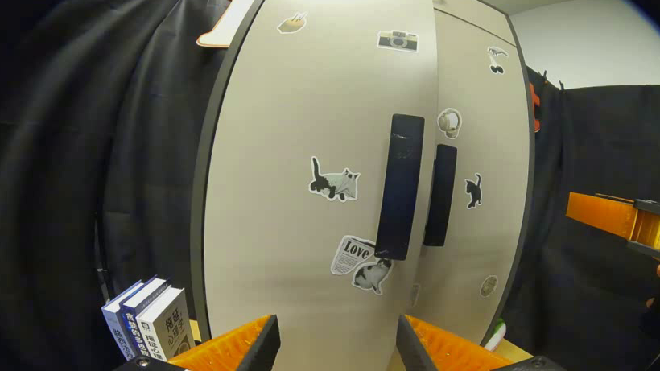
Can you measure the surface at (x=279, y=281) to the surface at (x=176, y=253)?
about 0.53 m
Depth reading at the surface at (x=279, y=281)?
about 0.27 m
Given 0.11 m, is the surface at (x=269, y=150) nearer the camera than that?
no
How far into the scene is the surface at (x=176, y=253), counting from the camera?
about 0.62 m
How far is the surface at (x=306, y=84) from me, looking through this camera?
about 0.27 m
